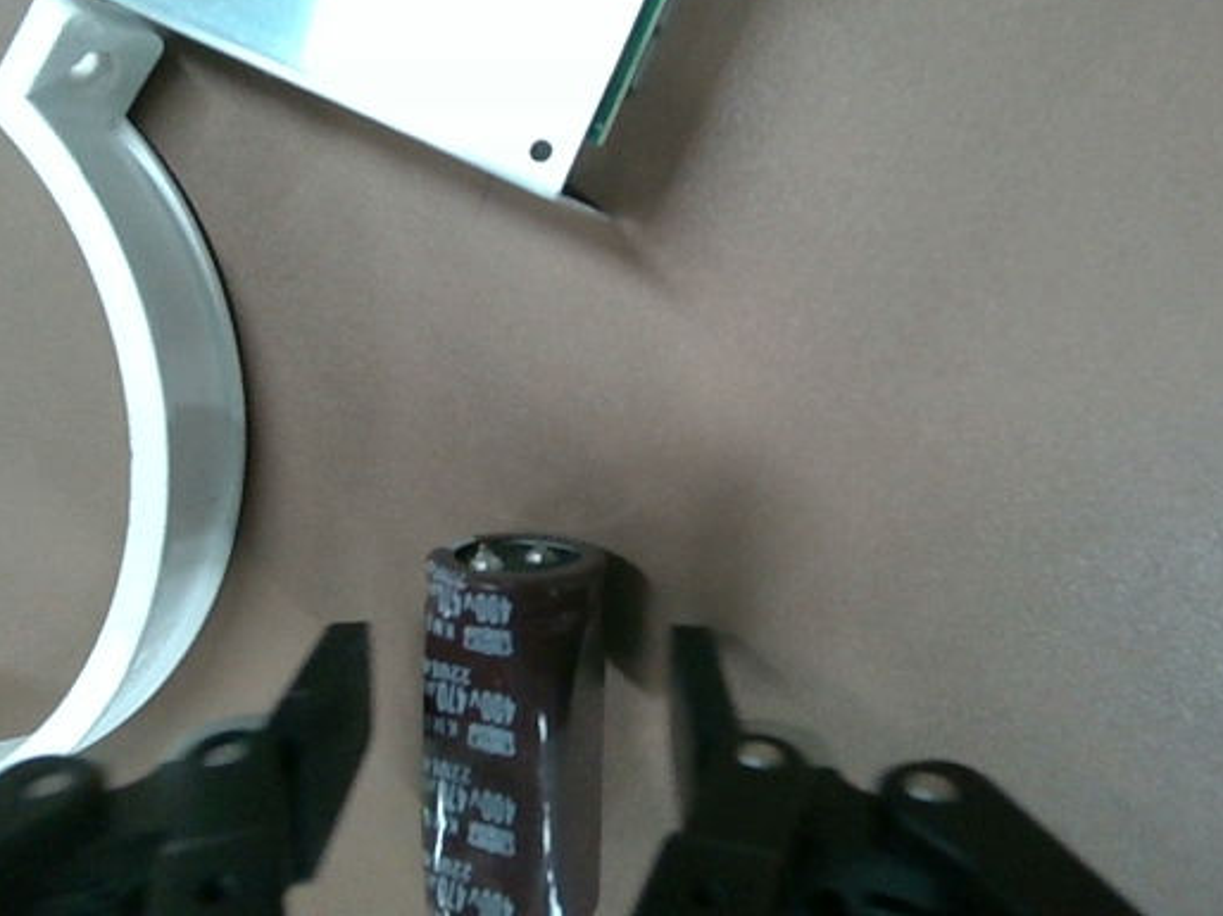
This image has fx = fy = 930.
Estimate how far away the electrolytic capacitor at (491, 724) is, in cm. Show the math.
Physical size: about 3.0 cm
Opposite edges: (423, 721), (604, 730)
Size in the image = sqrt((604 - 423)^2 + (730 - 721)^2) = 181 px
Distance from the camera = focal length * physical size / size in the image = 930 * 3.0 / 181 = 15.4 cm
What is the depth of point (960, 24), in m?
0.145
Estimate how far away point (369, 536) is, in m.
0.176
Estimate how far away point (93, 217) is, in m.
0.157
